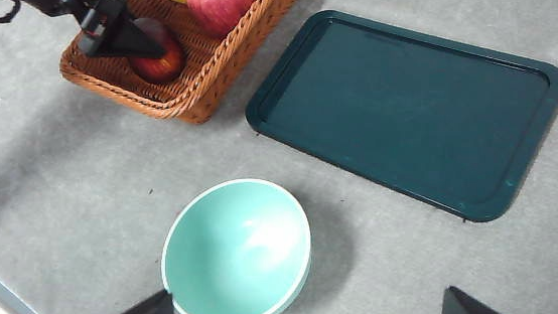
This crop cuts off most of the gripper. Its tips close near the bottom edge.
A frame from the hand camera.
the dark tray at [442, 120] forward separation from fingertips along the approach axis: 29.9 cm.
the wicker basket at [189, 99] from fingertips, gripper axes: Left: 10.9 cm, then up: 0.2 cm, then forward: 31.8 cm.
fingertips to the teal bowl at [236, 256]: 28.8 cm.
